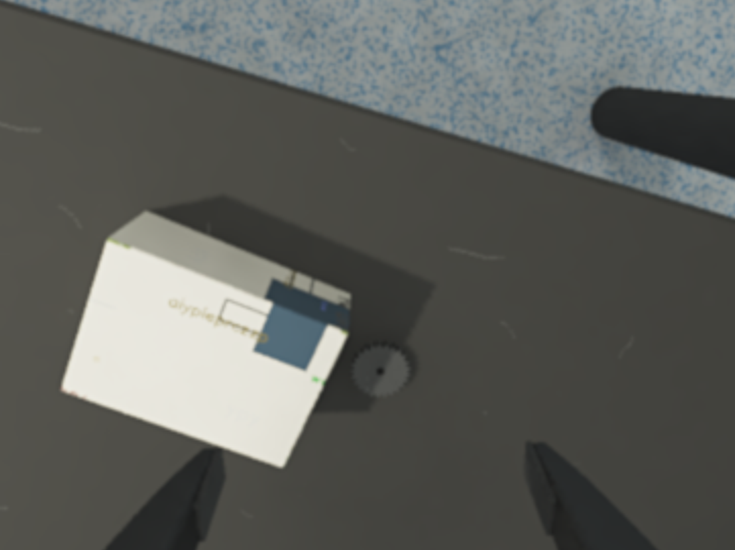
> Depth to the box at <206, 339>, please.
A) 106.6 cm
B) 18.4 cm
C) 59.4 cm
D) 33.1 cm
D
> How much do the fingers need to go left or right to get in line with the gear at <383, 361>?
right by 1.0 cm
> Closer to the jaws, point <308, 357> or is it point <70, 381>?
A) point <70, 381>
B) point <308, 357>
B
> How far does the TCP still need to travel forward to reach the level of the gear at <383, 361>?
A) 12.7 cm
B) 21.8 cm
B
